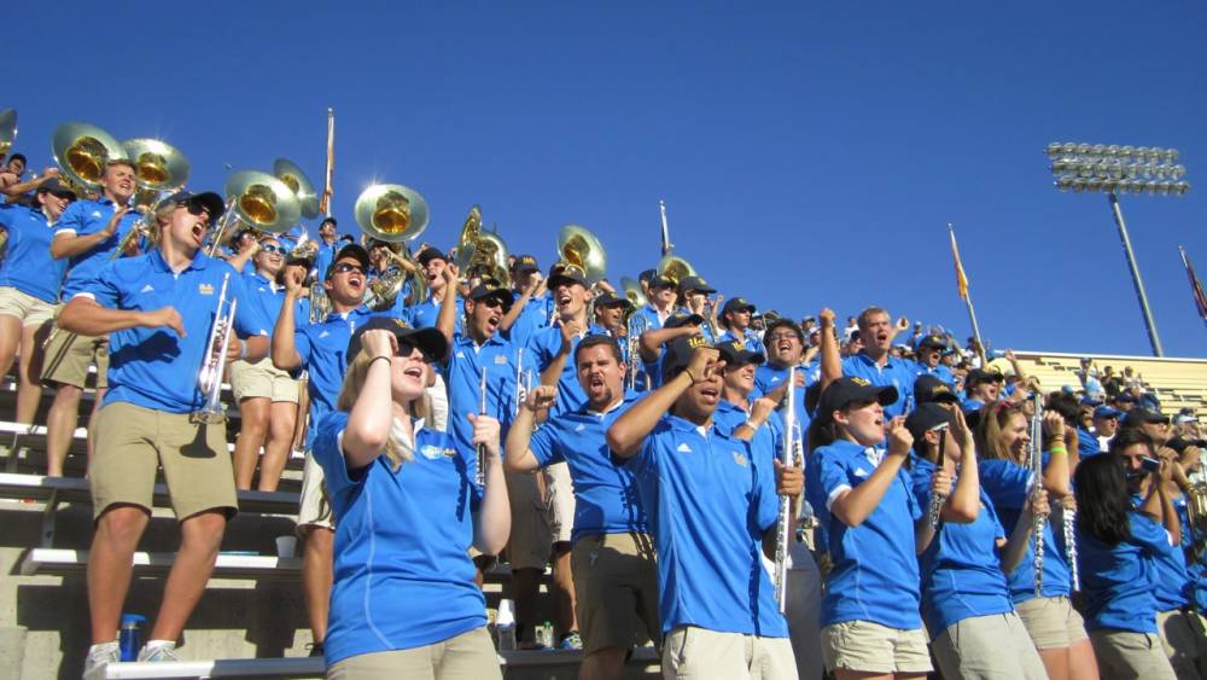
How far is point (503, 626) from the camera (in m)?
5.152
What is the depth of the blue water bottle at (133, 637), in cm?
434.4
